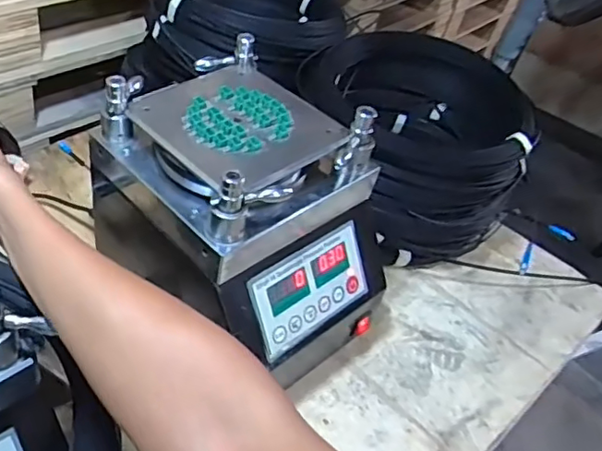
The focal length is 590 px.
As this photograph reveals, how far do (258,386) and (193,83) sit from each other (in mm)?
416

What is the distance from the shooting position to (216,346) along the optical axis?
0.322 m

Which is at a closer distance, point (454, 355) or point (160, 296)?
point (160, 296)

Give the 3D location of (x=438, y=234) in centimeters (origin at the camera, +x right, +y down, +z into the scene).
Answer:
(17.7, 1.2, 83.9)

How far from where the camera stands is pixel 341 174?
64.2 cm

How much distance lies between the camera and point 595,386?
194.1 centimetres

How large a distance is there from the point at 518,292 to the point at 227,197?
56.1 centimetres

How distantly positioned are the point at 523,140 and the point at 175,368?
0.633 metres

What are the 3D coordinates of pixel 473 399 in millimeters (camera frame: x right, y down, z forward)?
(200, 210, 761)

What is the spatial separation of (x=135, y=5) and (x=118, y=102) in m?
0.636

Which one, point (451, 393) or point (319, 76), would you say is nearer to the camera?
point (451, 393)

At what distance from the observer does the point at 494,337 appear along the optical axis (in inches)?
33.08

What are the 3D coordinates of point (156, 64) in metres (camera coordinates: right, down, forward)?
(-0.240, -0.267, 0.946)

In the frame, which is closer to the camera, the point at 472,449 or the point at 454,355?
the point at 472,449

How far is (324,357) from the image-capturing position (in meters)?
0.761

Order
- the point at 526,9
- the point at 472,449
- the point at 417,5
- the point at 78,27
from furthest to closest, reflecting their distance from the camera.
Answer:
the point at 417,5 → the point at 526,9 → the point at 78,27 → the point at 472,449

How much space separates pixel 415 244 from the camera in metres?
0.847

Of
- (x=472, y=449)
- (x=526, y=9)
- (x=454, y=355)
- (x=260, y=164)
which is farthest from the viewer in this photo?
(x=526, y=9)

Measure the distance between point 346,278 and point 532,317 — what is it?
36.3 centimetres

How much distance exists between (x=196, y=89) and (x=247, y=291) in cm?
22.8

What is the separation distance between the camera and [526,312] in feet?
2.945

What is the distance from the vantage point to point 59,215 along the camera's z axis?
0.813 m

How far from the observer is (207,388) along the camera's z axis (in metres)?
0.307
